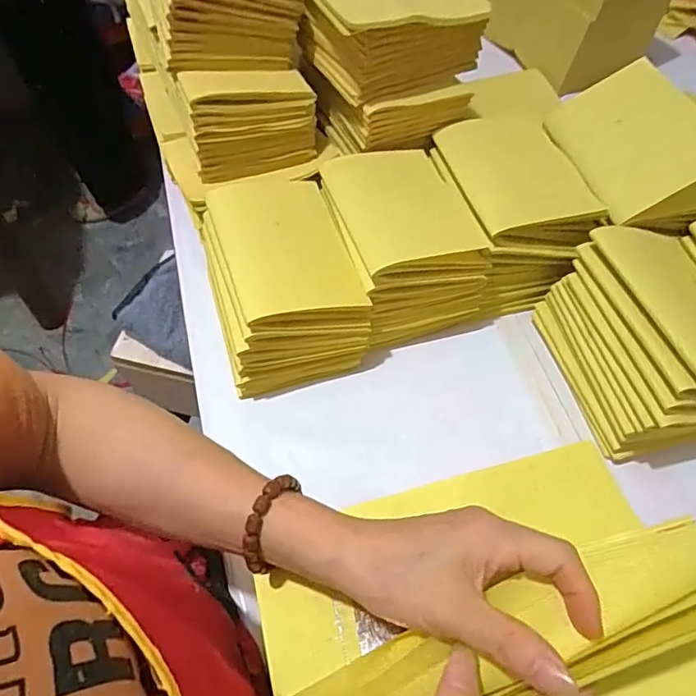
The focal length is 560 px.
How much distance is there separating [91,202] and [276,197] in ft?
5.227

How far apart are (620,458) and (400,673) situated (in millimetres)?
320

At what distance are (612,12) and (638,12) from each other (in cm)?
5.6

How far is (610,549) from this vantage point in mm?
276

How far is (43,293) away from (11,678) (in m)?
1.799

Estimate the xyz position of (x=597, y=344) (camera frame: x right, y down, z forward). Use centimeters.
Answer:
(22.2, -0.3, 49.9)

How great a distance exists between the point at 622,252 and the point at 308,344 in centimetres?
28.2

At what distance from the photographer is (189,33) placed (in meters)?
0.505

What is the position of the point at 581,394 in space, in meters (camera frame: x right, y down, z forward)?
(0.215, 0.043, 0.518)

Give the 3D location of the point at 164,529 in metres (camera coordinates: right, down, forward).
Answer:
(-0.101, 0.100, 0.310)

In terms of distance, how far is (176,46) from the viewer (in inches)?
20.07

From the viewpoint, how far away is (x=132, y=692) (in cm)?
17.8

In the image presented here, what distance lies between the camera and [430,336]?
0.561m

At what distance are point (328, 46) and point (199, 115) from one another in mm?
151

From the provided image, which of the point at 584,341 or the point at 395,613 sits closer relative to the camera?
the point at 395,613

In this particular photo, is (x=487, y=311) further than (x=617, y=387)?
Yes

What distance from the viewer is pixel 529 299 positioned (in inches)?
22.54

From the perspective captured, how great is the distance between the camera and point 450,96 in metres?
0.572

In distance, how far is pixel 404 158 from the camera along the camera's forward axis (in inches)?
22.17

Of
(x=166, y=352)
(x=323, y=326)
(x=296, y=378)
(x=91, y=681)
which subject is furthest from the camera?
(x=166, y=352)

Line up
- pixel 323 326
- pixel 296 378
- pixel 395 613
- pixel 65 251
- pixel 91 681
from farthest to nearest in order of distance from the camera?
pixel 65 251, pixel 296 378, pixel 323 326, pixel 395 613, pixel 91 681

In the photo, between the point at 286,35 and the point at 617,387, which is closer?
the point at 617,387

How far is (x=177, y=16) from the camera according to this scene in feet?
1.606
